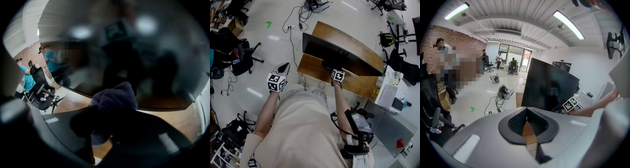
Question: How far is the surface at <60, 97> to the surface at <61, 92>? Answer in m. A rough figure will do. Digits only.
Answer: 0.2

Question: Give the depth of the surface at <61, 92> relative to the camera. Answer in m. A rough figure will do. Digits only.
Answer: 1.3

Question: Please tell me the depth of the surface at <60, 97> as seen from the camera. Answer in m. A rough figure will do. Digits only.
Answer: 1.1

